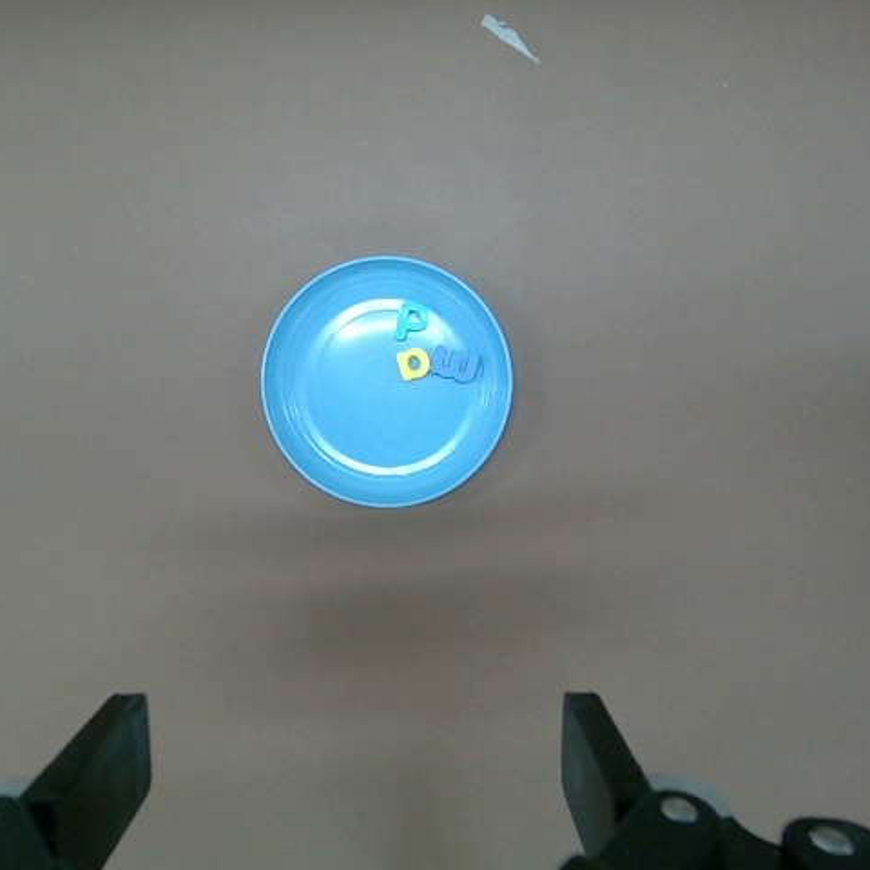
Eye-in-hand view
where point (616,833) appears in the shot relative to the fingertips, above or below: Below
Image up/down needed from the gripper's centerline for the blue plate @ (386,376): Up
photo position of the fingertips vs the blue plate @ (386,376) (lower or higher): Lower
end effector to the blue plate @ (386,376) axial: 16 in
